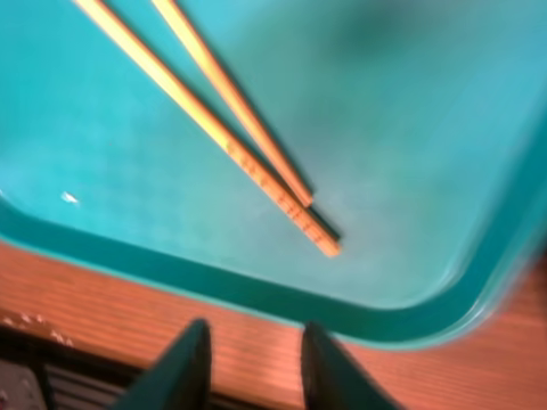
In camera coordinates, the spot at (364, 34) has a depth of 14 cm.
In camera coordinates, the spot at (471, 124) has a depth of 15 cm.
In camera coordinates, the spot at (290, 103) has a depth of 16 cm.
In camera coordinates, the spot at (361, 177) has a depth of 17 cm.
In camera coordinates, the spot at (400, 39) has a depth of 14 cm.
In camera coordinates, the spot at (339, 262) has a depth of 19 cm.
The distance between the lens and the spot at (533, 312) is 19 cm.
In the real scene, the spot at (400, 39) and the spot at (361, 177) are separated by 6 cm, point to point.
